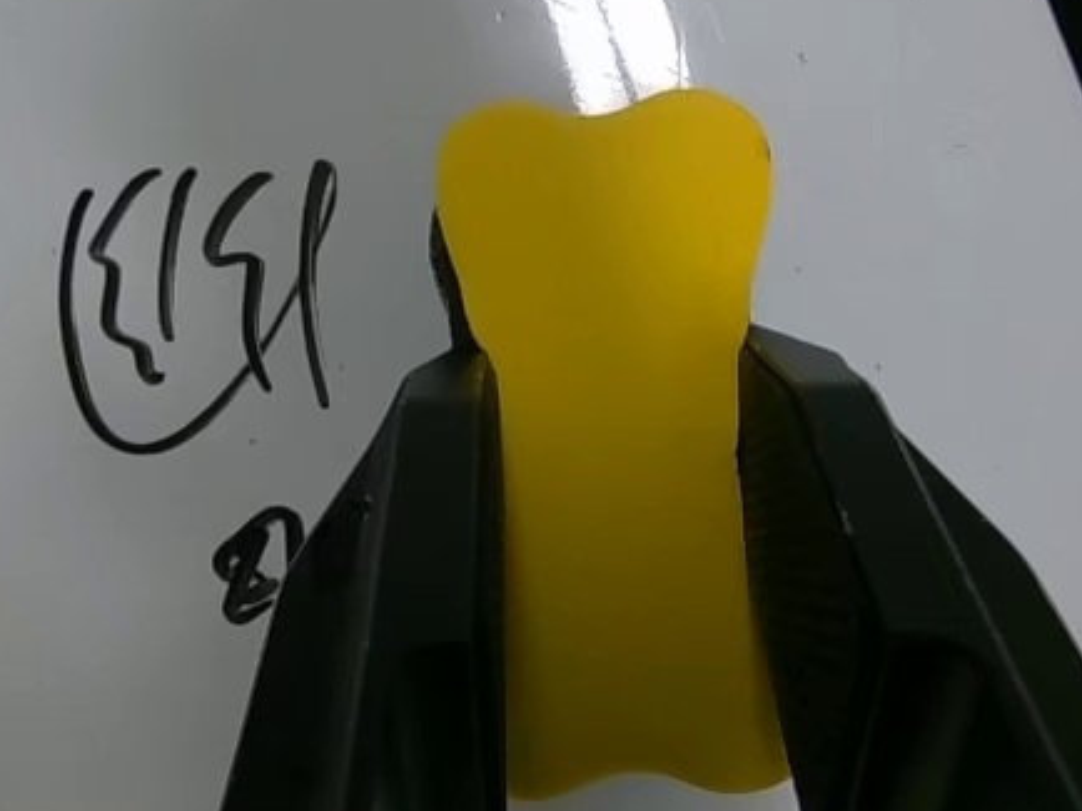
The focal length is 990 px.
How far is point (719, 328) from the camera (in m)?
0.091
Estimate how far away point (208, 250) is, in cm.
12.0
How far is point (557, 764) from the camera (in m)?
0.083
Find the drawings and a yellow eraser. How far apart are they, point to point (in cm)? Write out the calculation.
Drawings: at (200, 320), depth ≈ 11.9 cm
Yellow eraser: at (609, 432), depth ≈ 8.8 cm
Difference in the image plane ≈ 4.7 cm
Depth difference = 11.9 - 8.8 = 3.1 cm
Distance = √(difference in the image plane² + depth difference²) = √(4.7² + 3.1²) = 5.6 cm
